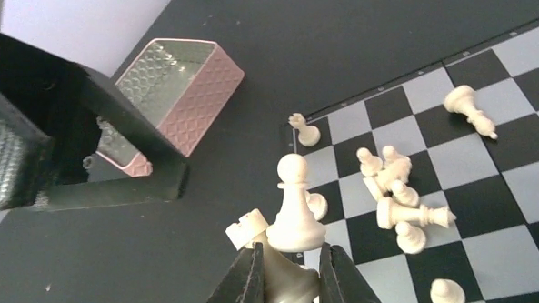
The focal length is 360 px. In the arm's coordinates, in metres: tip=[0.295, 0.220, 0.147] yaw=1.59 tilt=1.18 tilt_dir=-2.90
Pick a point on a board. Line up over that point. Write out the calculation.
Board: at (507, 250)
Where the gripper would land: (291, 266)
Offset right in the picture: about 0.059 m
Offset up in the picture: about 0.036 m
Picture right, in the arm's axes = (cos(yaw), sin(yaw)) = (cos(1.59), sin(1.59)) = (-0.019, 1.000)
Picture up, in the arm's axes = (-sin(yaw), cos(yaw)) = (-1.000, -0.019)
Move = offset right * picture right + offset up * picture up = 0.059 * (-0.019, 1.000) + 0.036 * (-1.000, -0.019) = (-0.037, 0.058) m
Goal = tip + move = (0.295, 0.220) + (-0.037, 0.058) = (0.258, 0.278) m
Distance to move = sqrt((-0.037)^2 + 0.058^2) = 0.069 m
Lined up before moving (within 0.02 m)? 0.069 >= 0.02, so no
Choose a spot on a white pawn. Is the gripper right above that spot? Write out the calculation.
White pawn: at (309, 135)
Where the gripper would land: (291, 266)
Offset right in the picture: about -0.043 m, after correcting for the viewing angle (in raw pixels, the point is right of the landing spot)
Offset up in the picture: about 0.147 m
Picture right, in the arm's axes = (cos(yaw), sin(yaw)) = (cos(1.59), sin(1.59)) = (-0.019, 1.000)
Picture up, in the arm's axes = (-sin(yaw), cos(yaw)) = (-1.000, -0.019)
Move = offset right * picture right + offset up * picture up = -0.043 * (-0.019, 1.000) + 0.147 * (-1.000, -0.019) = (-0.146, -0.046) m
Goal = tip + move = (0.295, 0.220) + (-0.146, -0.046) = (0.149, 0.174) m
Distance to move = sqrt((-0.146)^2 + (-0.046)^2) = 0.153 m
Lined up (within 0.02 m)? 0.153 >= 0.02, so no
